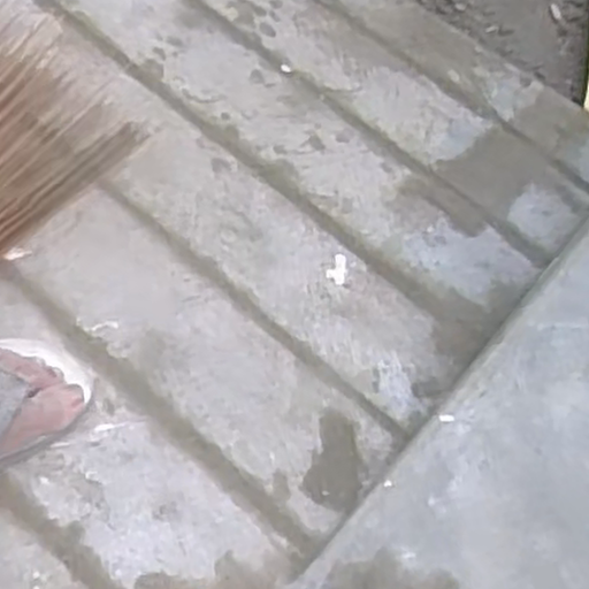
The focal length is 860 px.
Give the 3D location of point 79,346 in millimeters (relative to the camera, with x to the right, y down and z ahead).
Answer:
(-173, 42, 694)

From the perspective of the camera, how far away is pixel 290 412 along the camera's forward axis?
2.302 ft

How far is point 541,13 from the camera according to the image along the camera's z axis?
1.029 m

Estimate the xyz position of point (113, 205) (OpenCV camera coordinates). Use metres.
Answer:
(-0.162, -0.080, 0.769)

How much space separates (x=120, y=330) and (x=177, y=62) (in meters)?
0.320

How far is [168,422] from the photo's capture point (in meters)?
0.677

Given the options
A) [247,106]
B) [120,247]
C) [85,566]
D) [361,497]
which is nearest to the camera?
[85,566]

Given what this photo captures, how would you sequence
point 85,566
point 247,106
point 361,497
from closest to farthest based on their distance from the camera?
point 85,566, point 361,497, point 247,106

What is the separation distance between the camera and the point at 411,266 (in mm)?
802

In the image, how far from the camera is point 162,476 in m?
0.651

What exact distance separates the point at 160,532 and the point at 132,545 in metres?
0.022

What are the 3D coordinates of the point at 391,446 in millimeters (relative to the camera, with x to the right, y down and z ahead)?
(79, 125, 703)

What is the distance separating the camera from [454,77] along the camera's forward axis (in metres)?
0.955

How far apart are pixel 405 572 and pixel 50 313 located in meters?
0.347

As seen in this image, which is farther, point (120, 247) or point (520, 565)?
point (120, 247)

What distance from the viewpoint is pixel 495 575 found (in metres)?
0.632

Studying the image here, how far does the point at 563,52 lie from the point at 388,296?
1.374 feet

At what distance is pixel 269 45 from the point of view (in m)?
0.927

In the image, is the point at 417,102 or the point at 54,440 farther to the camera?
the point at 417,102

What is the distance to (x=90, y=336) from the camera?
2.305ft

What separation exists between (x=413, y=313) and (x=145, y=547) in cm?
31.2

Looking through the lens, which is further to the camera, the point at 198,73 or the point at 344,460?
the point at 198,73

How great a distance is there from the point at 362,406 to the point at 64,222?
303mm
